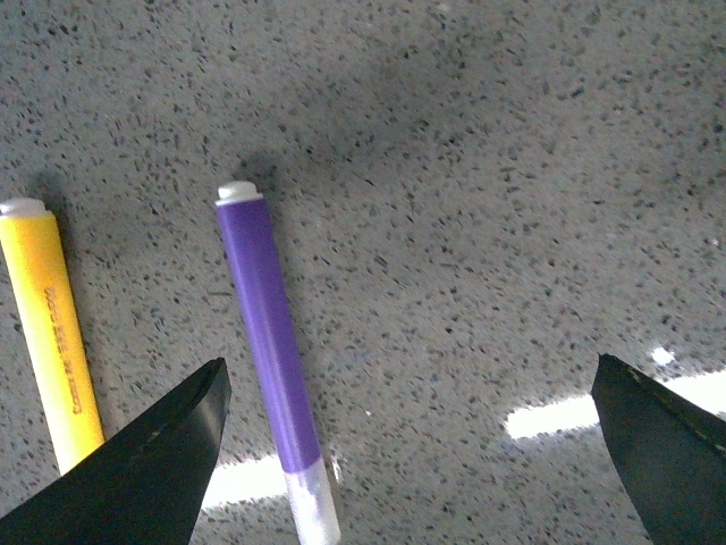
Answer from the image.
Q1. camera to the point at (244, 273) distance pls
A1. In this image, the depth of the point at (244, 273) is roughly 13.9 cm.

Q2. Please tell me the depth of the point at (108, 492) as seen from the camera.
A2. Along the camera's viewing axis, the point at (108, 492) is 6.1 cm out.

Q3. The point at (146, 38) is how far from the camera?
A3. The camera sees the point at (146, 38) at a depth of 13.9 cm.

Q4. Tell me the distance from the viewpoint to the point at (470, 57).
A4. The depth of the point at (470, 57) is 13.2 cm.

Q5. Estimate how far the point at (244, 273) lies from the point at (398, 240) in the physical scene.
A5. The point at (244, 273) lies at a distance from the point at (398, 240) of about 4.9 cm.

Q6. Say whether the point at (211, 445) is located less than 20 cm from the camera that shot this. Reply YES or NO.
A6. YES.

